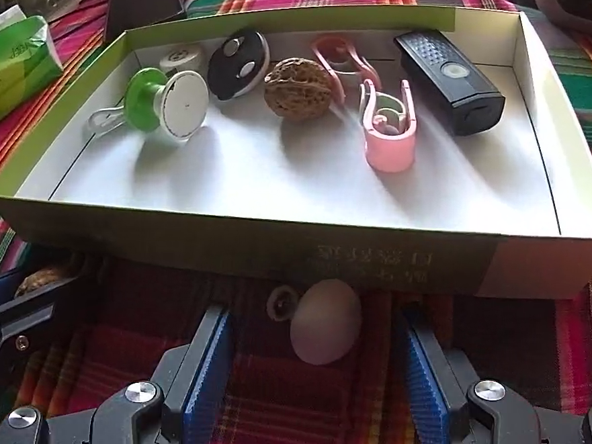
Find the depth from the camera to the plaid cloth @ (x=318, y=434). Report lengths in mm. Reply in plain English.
The plaid cloth @ (x=318, y=434) sits 109 millimeters from the camera.

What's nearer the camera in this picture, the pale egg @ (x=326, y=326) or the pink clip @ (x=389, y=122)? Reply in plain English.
In the depth comparison of the pale egg @ (x=326, y=326) and the pink clip @ (x=389, y=122), the closer one is the pale egg.

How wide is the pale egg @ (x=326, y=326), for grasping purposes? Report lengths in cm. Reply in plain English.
The true width of the pale egg @ (x=326, y=326) is 2.0 centimeters.

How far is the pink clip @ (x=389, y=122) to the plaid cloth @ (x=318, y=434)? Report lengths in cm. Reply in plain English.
The distance from the pink clip @ (x=389, y=122) to the plaid cloth @ (x=318, y=434) is 12.4 centimeters.

